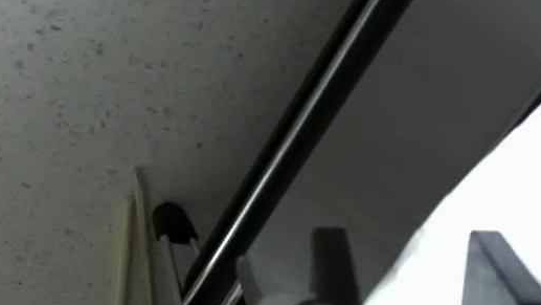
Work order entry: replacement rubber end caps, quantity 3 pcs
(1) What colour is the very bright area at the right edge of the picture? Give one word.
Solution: White
(2) Quick one: depth of the spot near (441, 56), in cm?
Solution: Approximately 21.6cm.
(3) Which has the larger depth value, pixel (274, 153) or pixel (202, 112)?
Solution: The more distant is pixel (202, 112).
(4) Guess how far pixel (434, 94) is from the lens. In cm, please.
Solution: Approximately 21.4cm.
(5) What's the camera's distance to pixel (205, 236), in cm?
Solution: Estimated at 38.9cm.
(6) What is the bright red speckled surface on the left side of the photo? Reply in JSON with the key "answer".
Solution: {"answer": "The speckled surface on the left is grey, not bright red."}
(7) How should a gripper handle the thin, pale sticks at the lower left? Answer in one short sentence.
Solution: Grip them gently and avoid bending them, as they look slender.
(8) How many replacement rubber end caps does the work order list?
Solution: 3 pcs
